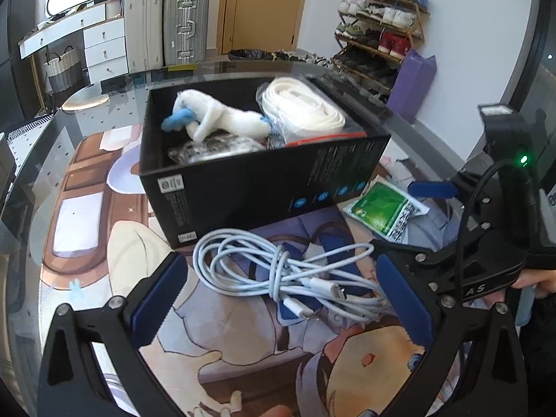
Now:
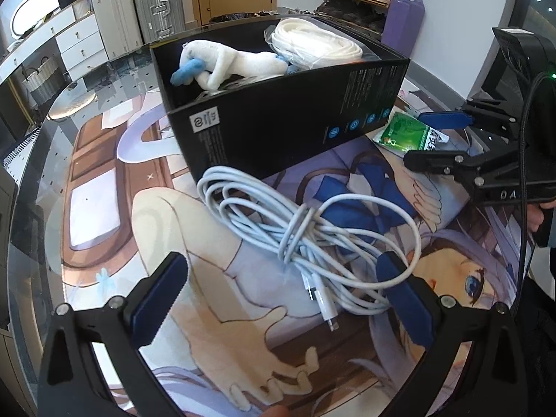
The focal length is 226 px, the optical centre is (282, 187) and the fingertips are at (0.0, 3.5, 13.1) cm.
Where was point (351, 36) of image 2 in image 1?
[338, 104]
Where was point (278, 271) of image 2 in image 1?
[221, 320]
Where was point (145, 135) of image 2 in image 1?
[134, 168]
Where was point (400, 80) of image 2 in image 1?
[378, 155]
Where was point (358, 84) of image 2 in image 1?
[328, 161]
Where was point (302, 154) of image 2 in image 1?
[265, 219]
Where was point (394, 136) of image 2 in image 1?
[367, 207]
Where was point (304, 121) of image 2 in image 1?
[268, 192]
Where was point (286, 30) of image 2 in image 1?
[276, 91]
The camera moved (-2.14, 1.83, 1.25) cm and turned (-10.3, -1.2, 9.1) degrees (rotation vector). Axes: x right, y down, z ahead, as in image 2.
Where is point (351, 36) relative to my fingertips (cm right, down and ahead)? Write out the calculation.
Same point in image 1: (338, 104)
Lens distortion: too large to triangulate
Estimated depth ~ 17.2 cm
Right of the camera ~ 6.5 cm
Down from the camera ~ -14.3 cm
Offset = (right, down, depth) - fingertips = (6.5, -14.3, 17.2) - (0.0, 3.5, 13.1) = (6.5, -17.8, 4.1) cm
Between the fingers? no
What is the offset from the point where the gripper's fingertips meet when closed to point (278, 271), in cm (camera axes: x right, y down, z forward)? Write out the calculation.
Same point in image 1: (221, 320)
Lens distortion: too large to triangulate
Estimated depth ~ 12.1 cm
Right of the camera ~ -0.3 cm
Down from the camera ~ 4.7 cm
Offset = (right, down, depth) - fingertips = (-0.3, 4.7, 12.1) - (0.0, 3.5, 13.1) = (-0.3, 1.2, -1.0) cm
Between the fingers? yes
